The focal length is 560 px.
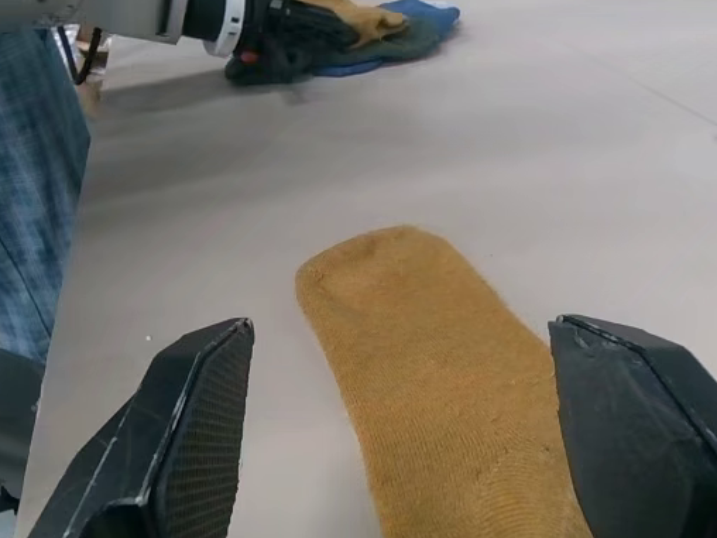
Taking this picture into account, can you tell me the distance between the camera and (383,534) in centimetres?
14.6

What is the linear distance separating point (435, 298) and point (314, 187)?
0.115m

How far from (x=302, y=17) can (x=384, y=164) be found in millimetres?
167

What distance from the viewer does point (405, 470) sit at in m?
0.160

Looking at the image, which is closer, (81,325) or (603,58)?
(81,325)

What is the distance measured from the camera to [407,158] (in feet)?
1.053

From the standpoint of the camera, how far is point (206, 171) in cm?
32.8

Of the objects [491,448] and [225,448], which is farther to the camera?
[491,448]

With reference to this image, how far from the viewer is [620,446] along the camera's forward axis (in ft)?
0.241

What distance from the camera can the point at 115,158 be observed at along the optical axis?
349mm

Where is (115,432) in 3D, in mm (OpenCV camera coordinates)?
(-29, 19, 64)

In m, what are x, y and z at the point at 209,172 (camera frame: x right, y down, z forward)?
(-0.087, -0.056, 0.326)

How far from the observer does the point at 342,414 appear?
0.181 m

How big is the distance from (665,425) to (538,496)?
0.094 meters

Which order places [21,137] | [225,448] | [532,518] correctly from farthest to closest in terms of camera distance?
[21,137] → [532,518] → [225,448]

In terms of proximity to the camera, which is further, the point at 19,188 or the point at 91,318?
the point at 19,188

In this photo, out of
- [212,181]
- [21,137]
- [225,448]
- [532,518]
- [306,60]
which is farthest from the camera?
[21,137]

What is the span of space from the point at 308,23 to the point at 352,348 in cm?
30.2

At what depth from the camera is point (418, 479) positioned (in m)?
0.157

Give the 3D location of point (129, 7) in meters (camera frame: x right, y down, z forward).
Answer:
(-0.150, -0.171, 0.364)

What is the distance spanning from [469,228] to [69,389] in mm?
181

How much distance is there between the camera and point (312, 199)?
291mm

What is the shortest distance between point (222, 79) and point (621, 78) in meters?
0.300
